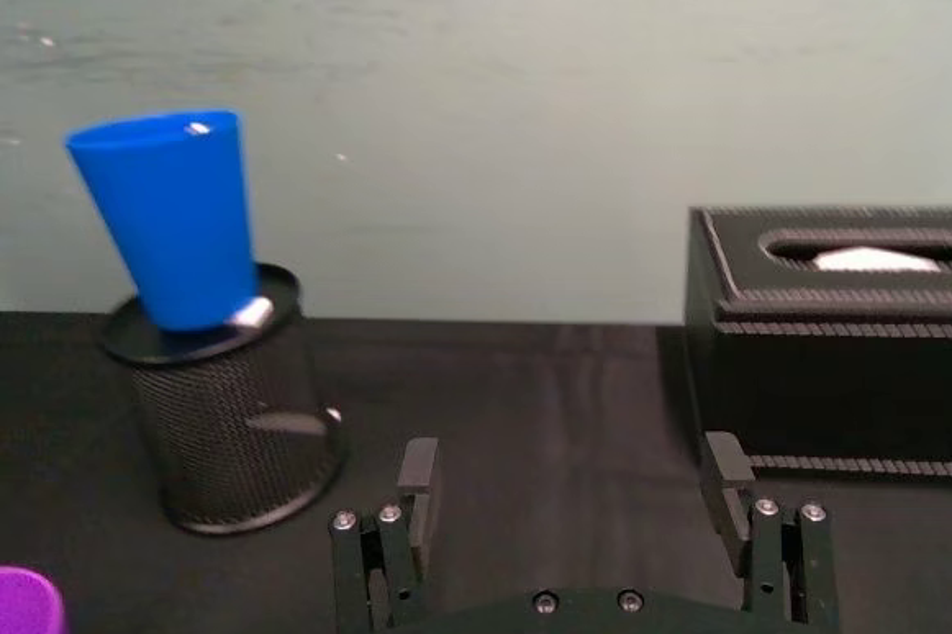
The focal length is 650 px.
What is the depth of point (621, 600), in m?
0.11
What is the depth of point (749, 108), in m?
0.68
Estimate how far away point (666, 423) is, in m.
0.35
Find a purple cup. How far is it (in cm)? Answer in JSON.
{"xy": [30, 602], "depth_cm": 18.9}
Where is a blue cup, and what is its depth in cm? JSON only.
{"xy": [161, 176], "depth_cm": 23.3}
